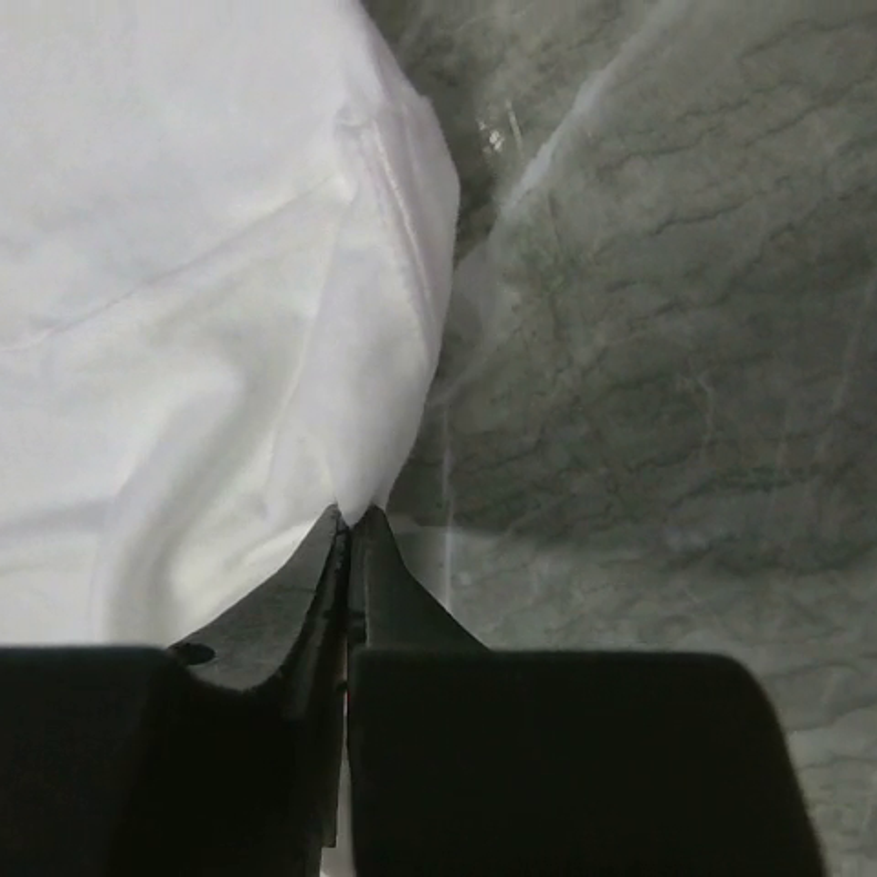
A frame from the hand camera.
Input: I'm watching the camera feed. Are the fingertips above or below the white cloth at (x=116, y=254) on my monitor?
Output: Below.
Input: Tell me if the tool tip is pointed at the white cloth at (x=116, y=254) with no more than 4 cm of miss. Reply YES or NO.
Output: NO.
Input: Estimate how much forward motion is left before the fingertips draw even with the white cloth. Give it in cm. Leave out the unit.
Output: 4.5
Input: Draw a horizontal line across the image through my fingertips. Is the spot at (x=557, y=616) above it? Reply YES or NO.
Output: NO.
